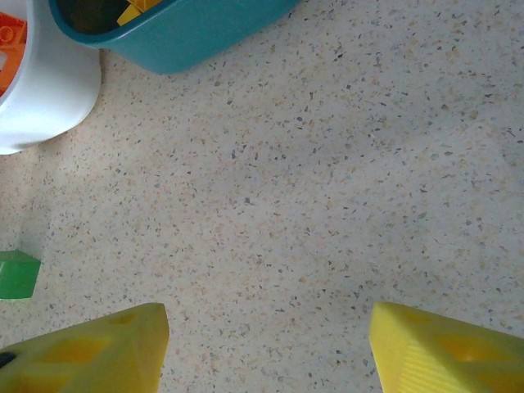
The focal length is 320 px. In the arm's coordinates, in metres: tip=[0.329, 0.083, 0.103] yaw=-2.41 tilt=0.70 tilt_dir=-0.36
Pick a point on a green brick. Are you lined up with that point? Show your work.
Green brick: pixel (19, 268)
Where the gripper would land if lowered vertically: (327, 284)
Error right in the image ≈ -0.242 m
Error up in the image ≈ 0.005 m
Image right, in the arm's axes = (cos(yaw), sin(yaw)) = (cos(-2.41), sin(-2.41)) = (-0.744, -0.668)
Image up, in the arm's axes = (-sin(yaw), cos(yaw)) = (0.668, -0.744)
Move = error right × image right + error up × image up = -0.242 × (-0.744, -0.668) + 0.005 × (0.668, -0.744) = (0.183, 0.158) m
Goal = tip + move = (0.329, 0.083) + (0.183, 0.158) = (0.512, 0.241) m
Length of the move = √(0.183² + 0.158²) = 0.242 m
Lined up (within 0.02 m)? 0.242 ≥ 0.02, so no
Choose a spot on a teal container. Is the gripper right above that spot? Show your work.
Teal container: pixel (178, 33)
Where the gripper would land if lowered vertically: (327, 284)
Error right in the image ≈ -0.068 m
Error up in the image ≈ 0.139 m
Image right, in the arm's axes = (cos(yaw), sin(yaw)) = (cos(-2.41), sin(-2.41)) = (-0.744, -0.668)
Image up, in the arm's axes = (-sin(yaw), cos(yaw)) = (0.668, -0.744)
Move = error right × image right + error up × image up = -0.068 × (-0.744, -0.668) + 0.139 × (0.668, -0.744) = (0.143, -0.058) m
Goal = tip + move = (0.329, 0.083) + (0.143, -0.058) = (0.472, 0.025) m
Length of the move = √(0.143² + (-0.058)²) = 0.154 m
Lined up (within 0.02 m)? 0.154 ≥ 0.02, so no
